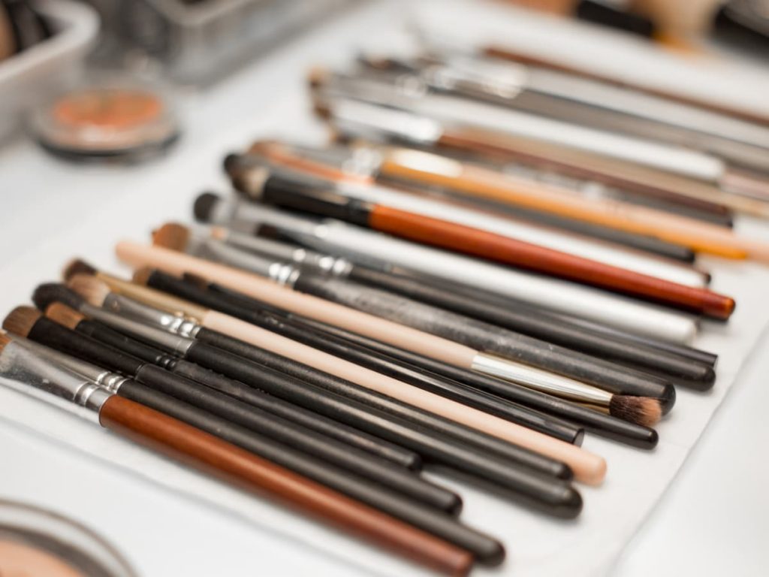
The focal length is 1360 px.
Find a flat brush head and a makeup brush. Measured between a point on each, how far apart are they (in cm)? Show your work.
Flat brush head: pixel (636, 409), depth ~ 38.3 cm
Makeup brush: pixel (483, 469), depth ~ 36.2 cm
Offset across the image ~ 4.7 cm
Depth offset = 38.3 - 36.2 = 2.1 cm
Total distance = sqrt(offset across the image**2 + depth offset**2) = sqrt(4.7**2 + 2.1**2) = 5.1 cm
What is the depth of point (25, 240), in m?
0.482
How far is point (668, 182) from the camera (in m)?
0.500
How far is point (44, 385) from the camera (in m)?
0.387
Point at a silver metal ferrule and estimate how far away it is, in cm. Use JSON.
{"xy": [540, 379], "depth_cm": 39.3}
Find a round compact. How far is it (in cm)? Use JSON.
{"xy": [107, 124], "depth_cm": 53.3}
